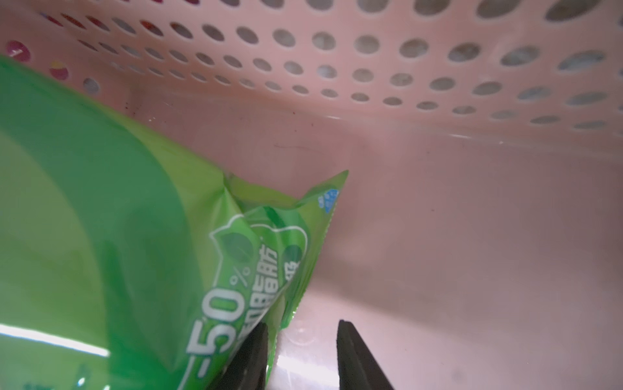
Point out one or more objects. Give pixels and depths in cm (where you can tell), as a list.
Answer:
- pink basket (371, 68): 8.3 cm
- green bag (118, 219)

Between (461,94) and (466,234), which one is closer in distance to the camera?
(461,94)

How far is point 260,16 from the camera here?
7.3 cm

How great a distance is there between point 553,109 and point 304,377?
0.169 m

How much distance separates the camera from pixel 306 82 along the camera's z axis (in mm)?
101

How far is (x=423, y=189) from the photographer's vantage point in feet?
0.395

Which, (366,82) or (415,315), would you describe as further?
(415,315)

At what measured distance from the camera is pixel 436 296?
119mm

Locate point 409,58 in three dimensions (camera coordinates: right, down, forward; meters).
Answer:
(0.037, -0.048, 0.075)

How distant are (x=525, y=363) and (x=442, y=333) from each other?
3.9 centimetres

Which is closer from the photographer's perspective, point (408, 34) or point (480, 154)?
point (408, 34)

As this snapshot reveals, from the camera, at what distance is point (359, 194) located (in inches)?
5.03

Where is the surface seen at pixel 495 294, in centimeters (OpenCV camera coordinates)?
(10.1, 4.2, 11.3)

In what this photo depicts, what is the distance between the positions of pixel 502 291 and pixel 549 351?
0.033 metres

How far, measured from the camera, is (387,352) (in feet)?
0.409

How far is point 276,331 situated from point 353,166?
0.090 metres

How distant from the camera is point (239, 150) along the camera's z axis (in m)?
0.141

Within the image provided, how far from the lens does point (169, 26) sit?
86 millimetres
